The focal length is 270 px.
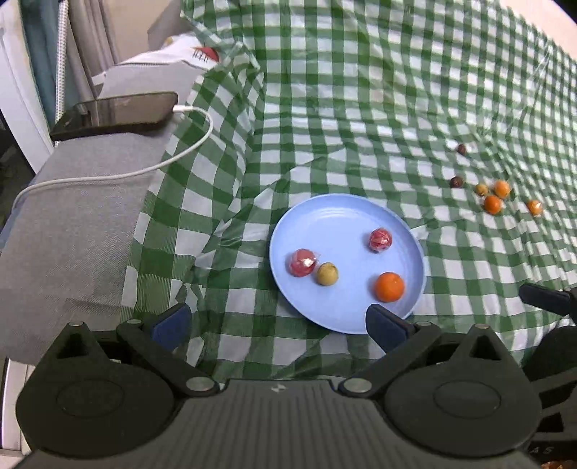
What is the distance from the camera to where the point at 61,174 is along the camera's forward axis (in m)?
0.19

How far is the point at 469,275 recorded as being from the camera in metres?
0.32

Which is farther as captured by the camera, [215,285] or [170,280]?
[215,285]

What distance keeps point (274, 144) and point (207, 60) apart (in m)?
0.21

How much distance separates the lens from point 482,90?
1.606 feet

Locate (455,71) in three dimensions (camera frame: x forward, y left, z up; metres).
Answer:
(0.483, -0.458, 0.439)

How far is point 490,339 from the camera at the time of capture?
6.9 centimetres

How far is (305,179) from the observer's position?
418 mm

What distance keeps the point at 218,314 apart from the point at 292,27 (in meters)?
0.59

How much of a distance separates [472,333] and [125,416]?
109mm

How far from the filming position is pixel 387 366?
6.6 centimetres

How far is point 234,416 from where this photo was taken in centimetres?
4.8

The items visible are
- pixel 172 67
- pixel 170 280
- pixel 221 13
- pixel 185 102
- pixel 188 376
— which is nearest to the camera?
pixel 188 376

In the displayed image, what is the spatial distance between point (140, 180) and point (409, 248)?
1.080ft

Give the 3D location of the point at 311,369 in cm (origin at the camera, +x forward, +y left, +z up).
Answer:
(24.7, -3.2, -13.1)

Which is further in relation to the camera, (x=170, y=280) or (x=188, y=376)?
(x=170, y=280)

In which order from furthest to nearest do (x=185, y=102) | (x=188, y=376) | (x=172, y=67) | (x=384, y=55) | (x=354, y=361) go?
1. (x=384, y=55)
2. (x=172, y=67)
3. (x=185, y=102)
4. (x=354, y=361)
5. (x=188, y=376)

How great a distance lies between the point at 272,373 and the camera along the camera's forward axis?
0.24 m

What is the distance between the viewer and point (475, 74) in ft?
1.54

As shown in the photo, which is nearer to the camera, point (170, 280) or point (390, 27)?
point (170, 280)

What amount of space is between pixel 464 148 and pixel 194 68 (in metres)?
0.58

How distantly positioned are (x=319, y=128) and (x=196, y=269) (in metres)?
0.38

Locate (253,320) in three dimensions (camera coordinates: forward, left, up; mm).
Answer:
(282, 29, -87)
